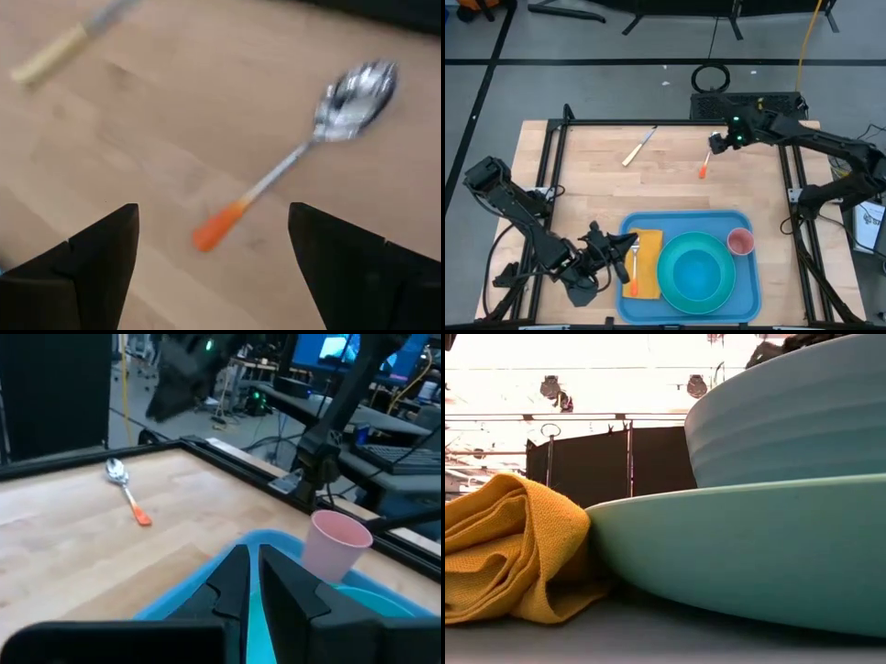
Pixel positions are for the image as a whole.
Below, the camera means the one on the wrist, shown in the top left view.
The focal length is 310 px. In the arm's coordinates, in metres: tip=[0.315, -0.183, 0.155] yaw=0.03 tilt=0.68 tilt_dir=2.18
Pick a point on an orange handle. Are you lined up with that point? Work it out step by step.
Orange handle: pixel (220, 226)
Where the gripper would land, going straight down: (272, 218)
Offset right in the image: about -0.044 m
Offset up in the image: about -0.007 m
Image right, in the arm's axes = (cos(yaw), sin(yaw)) = (cos(0.03), sin(0.03)) = (1.000, 0.030)
Image up, in the arm's axes = (-sin(yaw), cos(yaw)) = (-0.030, 1.000)
Move = offset right * image right + offset up * image up = -0.044 * (1.000, 0.030) + (-0.007) * (-0.030, 1.000) = (-0.044, -0.008) m
Target = tip + move = (0.315, -0.183) + (-0.044, -0.008) = (0.271, -0.191) m
Distance to move = sqrt((-0.044)^2 + (-0.008)^2) = 0.045 m
Lined up (within 0.02 m)? 0.045 >= 0.02, so no
